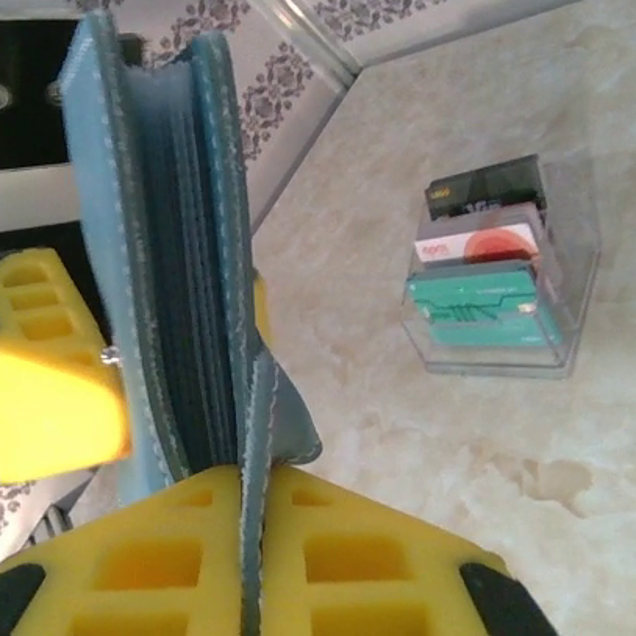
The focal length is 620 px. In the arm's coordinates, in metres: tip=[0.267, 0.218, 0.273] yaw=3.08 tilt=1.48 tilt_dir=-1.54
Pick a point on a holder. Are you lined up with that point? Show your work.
Holder: pixel (164, 246)
Where the gripper would land, going straight down: below the image
Error right in the image: about 0.011 m
Error up in the image: about 0.025 m
Image right, in the arm's axes = (cos(yaw), sin(yaw)) = (cos(3.08), sin(3.08)) = (-0.998, 0.062)
Image up, in the arm's axes = (-sin(yaw), cos(yaw)) = (-0.062, -0.998)
Move = error right * image right + error up * image up = 0.011 * (-0.998, 0.062) + 0.025 * (-0.062, -0.998) = (-0.013, -0.024) m
New position = tip + move = (0.267, 0.218) + (-0.013, -0.024) = (0.254, 0.194) m
Distance to move = sqrt((-0.013)^2 + (-0.024)^2) = 0.027 m
Lined up (within 0.02 m)? 0.027 >= 0.02, so no
